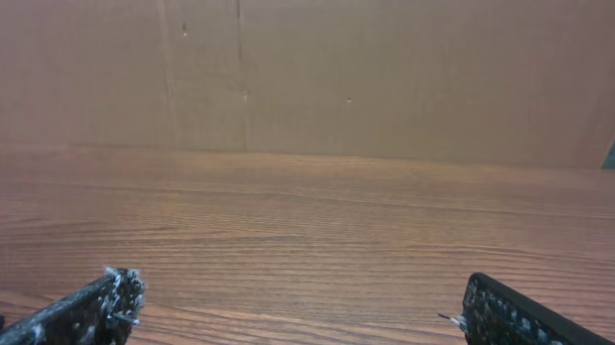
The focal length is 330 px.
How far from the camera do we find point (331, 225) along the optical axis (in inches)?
16.94

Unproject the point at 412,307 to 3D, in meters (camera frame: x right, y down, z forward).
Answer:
(0.100, 0.129, 0.315)

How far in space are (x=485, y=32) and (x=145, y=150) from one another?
25.43 inches

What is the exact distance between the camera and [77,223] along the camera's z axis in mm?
429

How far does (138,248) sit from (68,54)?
447 mm

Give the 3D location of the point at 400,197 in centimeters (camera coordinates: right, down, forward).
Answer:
(14.0, 3.7, 49.6)

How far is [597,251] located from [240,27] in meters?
0.594

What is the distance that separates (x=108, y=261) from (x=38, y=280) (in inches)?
2.51

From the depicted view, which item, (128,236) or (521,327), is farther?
(128,236)

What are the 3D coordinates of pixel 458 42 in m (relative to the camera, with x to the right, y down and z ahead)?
(0.247, -0.212, 0.530)

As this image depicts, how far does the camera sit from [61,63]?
605mm

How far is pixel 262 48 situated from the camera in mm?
564

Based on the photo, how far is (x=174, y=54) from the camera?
581mm

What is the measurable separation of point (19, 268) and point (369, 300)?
37.4 centimetres

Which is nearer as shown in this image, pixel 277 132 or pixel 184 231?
pixel 184 231

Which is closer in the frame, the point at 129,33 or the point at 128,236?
the point at 128,236

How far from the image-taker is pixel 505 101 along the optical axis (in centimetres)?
56.3

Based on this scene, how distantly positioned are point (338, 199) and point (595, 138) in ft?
1.581

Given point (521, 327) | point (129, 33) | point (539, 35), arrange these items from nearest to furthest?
point (521, 327)
point (539, 35)
point (129, 33)

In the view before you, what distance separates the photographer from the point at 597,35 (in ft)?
1.662

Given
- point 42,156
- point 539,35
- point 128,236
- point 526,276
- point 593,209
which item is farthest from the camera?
point 42,156

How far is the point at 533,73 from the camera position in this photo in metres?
0.539

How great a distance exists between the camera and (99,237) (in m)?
0.401
